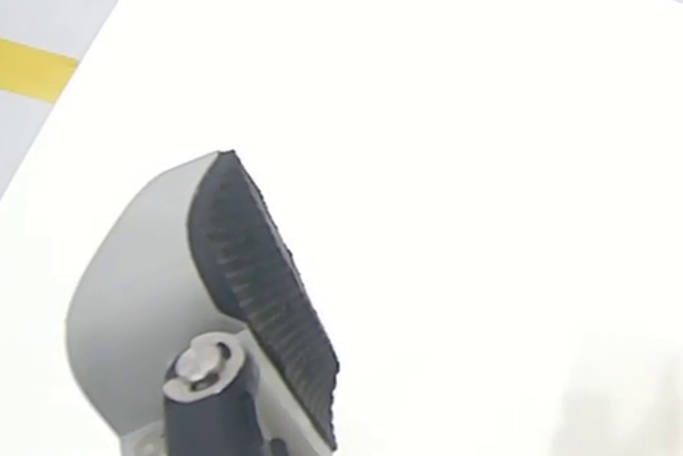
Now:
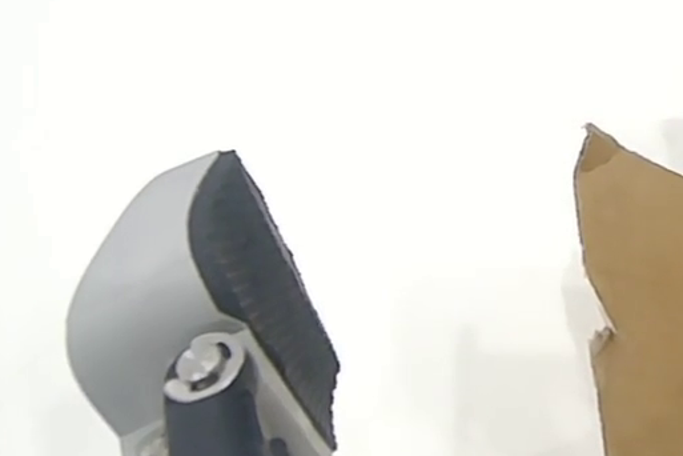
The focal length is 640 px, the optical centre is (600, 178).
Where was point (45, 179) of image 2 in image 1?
[298, 154]
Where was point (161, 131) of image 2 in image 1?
[405, 134]
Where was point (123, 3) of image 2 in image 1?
[395, 7]
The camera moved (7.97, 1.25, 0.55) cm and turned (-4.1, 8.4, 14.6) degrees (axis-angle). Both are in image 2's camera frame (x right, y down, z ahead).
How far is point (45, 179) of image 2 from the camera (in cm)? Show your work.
In image 1: (298, 154)
Lens distortion: too large to triangulate
Depth by eye ≈ 36.1 cm
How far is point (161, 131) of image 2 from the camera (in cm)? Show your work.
In image 1: (405, 134)
Lens distortion: too large to triangulate
Depth by eye ≈ 39.4 cm
